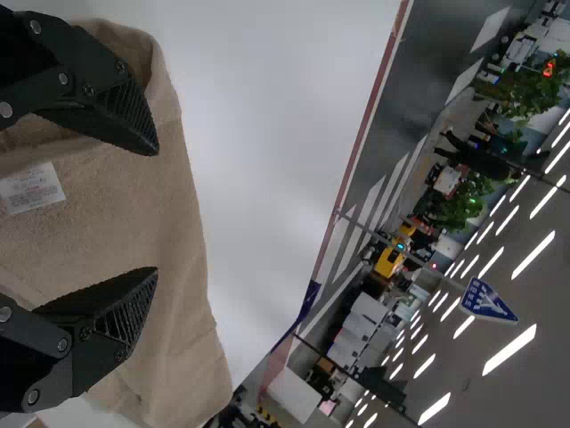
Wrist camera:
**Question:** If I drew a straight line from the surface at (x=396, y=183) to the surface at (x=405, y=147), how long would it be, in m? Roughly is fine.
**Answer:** 1.03 meters

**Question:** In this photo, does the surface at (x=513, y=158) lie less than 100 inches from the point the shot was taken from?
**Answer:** no

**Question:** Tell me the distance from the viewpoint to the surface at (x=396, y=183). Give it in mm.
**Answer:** 6391 millimeters

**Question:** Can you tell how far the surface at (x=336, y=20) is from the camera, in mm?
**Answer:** 401 millimeters

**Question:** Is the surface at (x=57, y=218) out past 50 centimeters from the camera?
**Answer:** no

